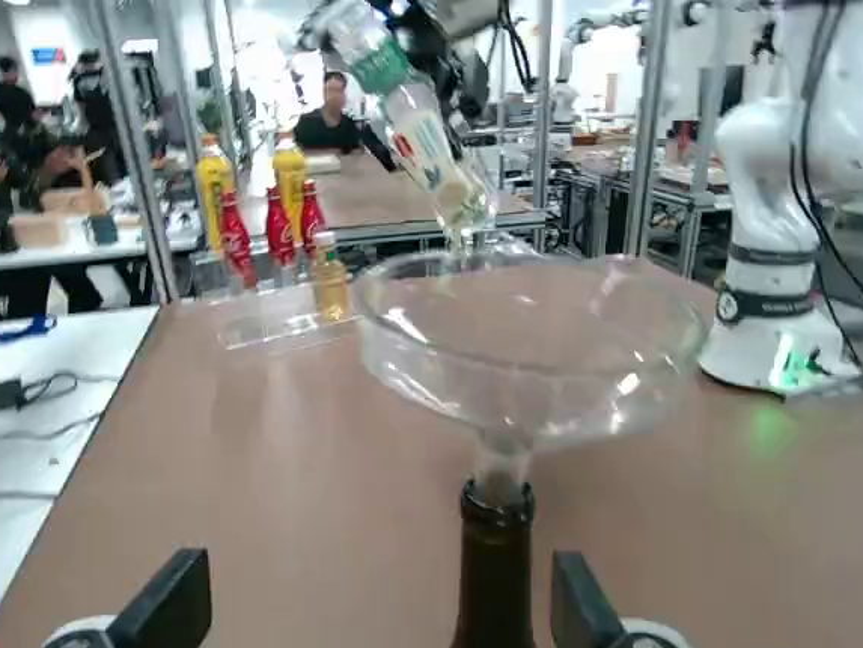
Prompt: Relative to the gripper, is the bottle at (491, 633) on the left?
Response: No.

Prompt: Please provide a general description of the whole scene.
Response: The photo shows a busy indoor workspace with a brown tabletop, on which a clear funnel rests in the neck of a dark bottle between two gripper fingers. A tilted clear container is held above the funnel, red and yellow bottles stand towards the back left, and a white robot arm is mounted on the right. Metal framing, further tables and several people are visible in the background.

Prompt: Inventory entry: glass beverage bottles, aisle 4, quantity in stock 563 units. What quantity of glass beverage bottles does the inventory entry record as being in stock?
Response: The inventory entry records 563 units in stock.

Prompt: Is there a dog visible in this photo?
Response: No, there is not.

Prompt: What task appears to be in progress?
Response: The contents of a tilted container appear to be being poured through a funnel into a dark bottle.

